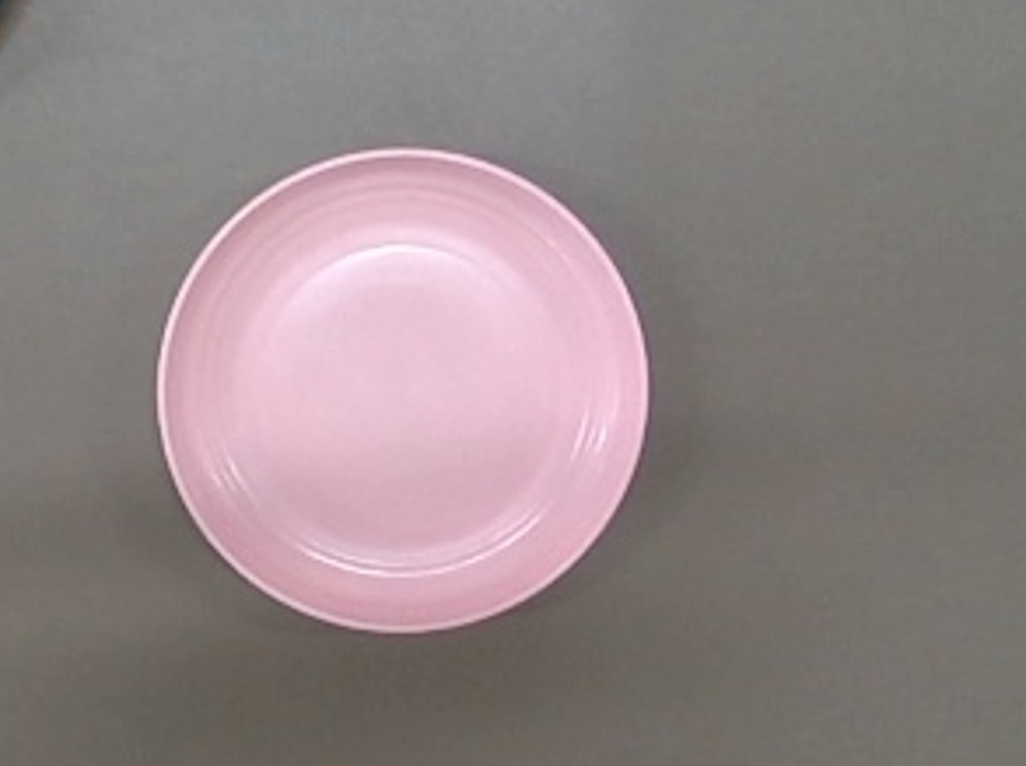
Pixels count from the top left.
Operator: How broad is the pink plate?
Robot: ~19.7 cm
